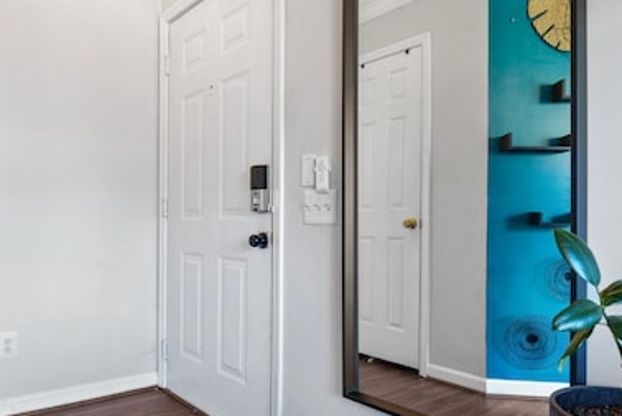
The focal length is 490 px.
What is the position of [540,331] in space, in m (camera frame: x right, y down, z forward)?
(0.56, 0.31, 1.32)

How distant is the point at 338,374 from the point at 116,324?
4.72ft

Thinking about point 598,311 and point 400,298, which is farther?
point 400,298

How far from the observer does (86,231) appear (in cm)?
250

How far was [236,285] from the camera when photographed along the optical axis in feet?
7.44

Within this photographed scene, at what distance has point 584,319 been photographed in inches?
31.5

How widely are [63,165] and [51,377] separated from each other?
1.12 meters

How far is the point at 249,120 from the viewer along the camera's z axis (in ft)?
7.31

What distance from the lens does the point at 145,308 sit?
108 inches

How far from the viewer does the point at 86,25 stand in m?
2.51

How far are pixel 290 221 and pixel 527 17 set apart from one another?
3.45ft

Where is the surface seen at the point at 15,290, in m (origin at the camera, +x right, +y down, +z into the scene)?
(-1.48, 0.41, 2.23)

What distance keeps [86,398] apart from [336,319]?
1577 millimetres

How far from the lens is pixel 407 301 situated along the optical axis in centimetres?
161

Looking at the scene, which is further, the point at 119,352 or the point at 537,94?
the point at 119,352

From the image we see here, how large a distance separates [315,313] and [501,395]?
711 millimetres

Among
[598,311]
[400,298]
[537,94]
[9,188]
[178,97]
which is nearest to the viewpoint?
[598,311]

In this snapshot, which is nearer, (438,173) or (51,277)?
(438,173)

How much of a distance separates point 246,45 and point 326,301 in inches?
48.3

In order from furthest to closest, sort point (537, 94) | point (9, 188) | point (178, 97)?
point (178, 97), point (9, 188), point (537, 94)

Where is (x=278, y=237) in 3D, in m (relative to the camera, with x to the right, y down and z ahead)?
(-0.14, 0.12, 2.03)

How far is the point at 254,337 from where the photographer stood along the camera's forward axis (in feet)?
7.09

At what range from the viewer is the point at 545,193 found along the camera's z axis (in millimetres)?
1309
